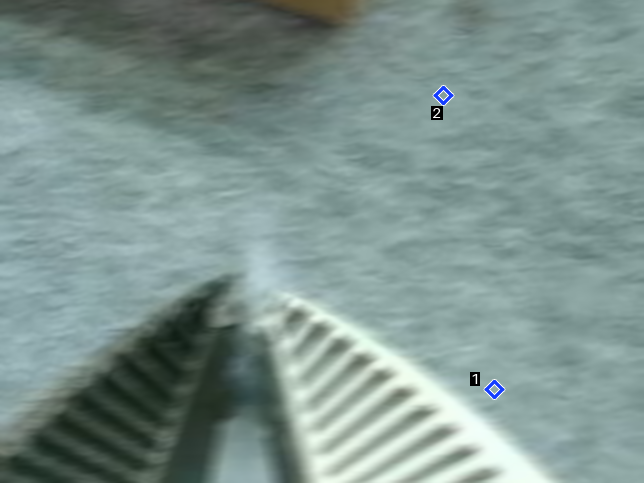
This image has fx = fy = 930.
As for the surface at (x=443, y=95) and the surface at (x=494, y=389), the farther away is the surface at (x=443, y=95).
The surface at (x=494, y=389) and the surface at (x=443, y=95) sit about 70 millimeters from each other.
